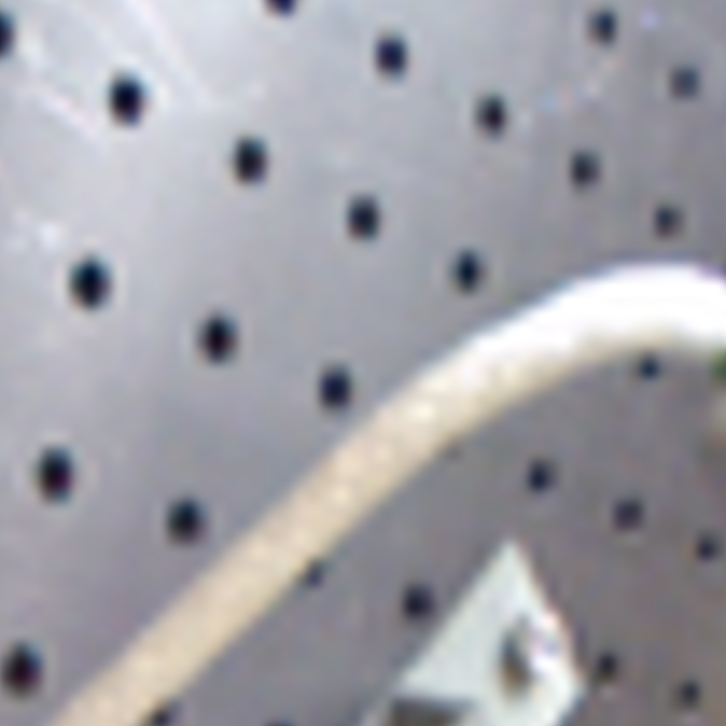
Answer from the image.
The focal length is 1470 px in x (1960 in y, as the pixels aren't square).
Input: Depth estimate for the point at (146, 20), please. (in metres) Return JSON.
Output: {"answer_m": 0.249}
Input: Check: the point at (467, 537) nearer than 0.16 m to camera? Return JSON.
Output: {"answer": false}
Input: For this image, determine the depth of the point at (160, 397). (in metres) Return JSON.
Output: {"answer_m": 0.248}
